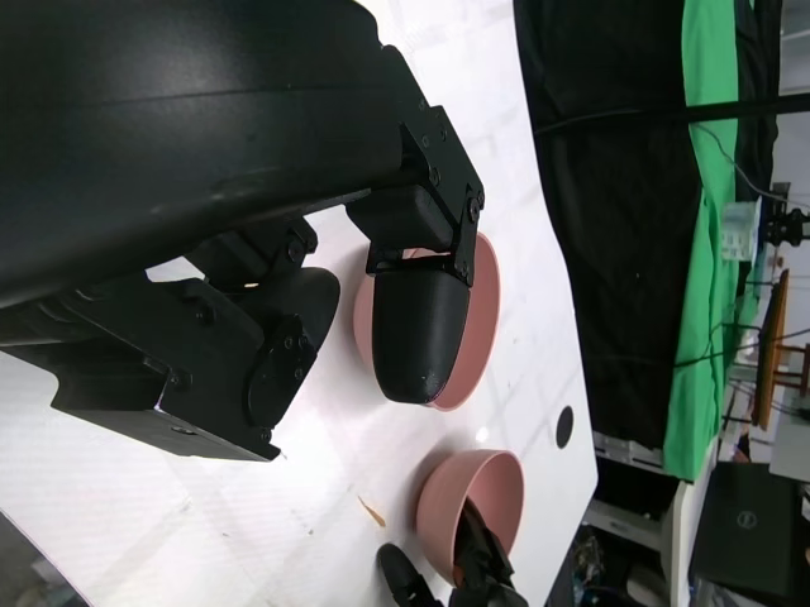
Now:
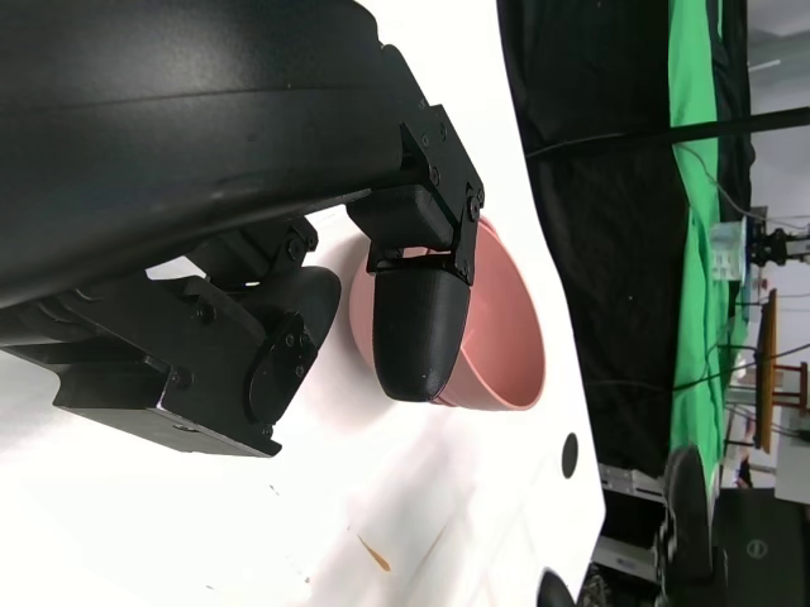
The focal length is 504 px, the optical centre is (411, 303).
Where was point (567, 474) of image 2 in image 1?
[561, 445]
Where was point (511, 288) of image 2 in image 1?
moved
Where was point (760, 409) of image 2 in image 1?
[759, 391]
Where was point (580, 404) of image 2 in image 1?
[577, 379]
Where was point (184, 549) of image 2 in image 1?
[202, 503]
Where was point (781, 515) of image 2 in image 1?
[774, 490]
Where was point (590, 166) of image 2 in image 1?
[604, 142]
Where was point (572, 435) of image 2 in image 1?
[568, 408]
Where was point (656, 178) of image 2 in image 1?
[669, 158]
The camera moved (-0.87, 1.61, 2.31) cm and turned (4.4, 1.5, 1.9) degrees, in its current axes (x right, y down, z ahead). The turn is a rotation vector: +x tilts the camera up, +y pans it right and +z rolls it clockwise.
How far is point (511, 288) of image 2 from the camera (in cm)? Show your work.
Match in image 1: it moved, so can't triangulate
Depth by eye ≈ 35.7 cm
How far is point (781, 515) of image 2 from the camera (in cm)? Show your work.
Match in image 1: (774, 490)
Lens distortion: small
With the camera's turn undone = (774, 490) rotated by (-4.4, -1.5, -1.9) degrees = (772, 519)
Parallax in x = 772 - 781 = -9 px, too small to triangulate
Depth by eye ≈ 130.1 cm
